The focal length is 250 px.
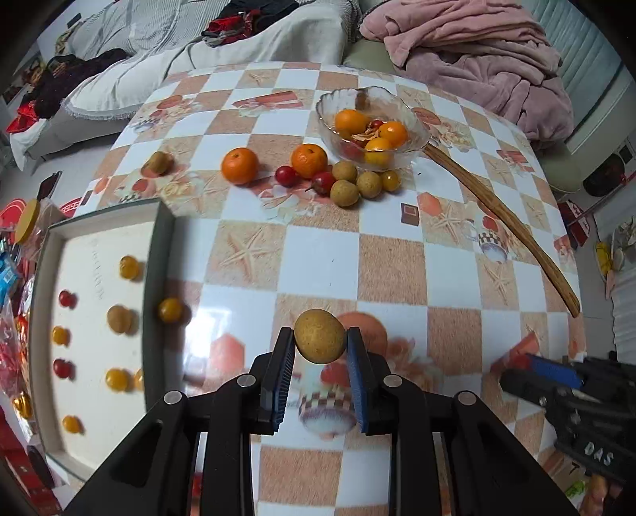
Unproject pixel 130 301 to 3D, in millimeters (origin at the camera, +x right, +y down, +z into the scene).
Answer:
(-178, 29, 179)

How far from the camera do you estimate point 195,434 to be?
62 mm

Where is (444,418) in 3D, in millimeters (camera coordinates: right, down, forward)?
(40, 48, 62)

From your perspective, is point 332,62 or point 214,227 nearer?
point 214,227

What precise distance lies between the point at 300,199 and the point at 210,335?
14.9cm

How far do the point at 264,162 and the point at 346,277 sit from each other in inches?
6.06

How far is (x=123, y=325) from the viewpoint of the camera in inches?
6.15

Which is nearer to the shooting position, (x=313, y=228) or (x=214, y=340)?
(x=214, y=340)

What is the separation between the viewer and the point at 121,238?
0.198 metres

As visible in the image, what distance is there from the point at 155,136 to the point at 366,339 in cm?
37.8

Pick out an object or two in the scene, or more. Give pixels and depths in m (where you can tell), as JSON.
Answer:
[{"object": "checkered table", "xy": [390, 274], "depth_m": 0.211}, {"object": "glass bowl", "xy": [413, 141]}, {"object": "tan longan", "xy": [320, 336], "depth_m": 0.107}, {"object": "white tray", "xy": [44, 254]}]

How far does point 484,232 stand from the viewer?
0.240 m

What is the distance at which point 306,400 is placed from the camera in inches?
6.73

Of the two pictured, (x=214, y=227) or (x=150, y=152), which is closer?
(x=214, y=227)

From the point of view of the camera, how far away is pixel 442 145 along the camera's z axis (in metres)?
0.285

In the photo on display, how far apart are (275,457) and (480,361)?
0.668ft

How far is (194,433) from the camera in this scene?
0.062 m

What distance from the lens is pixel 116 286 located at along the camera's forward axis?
0.181m
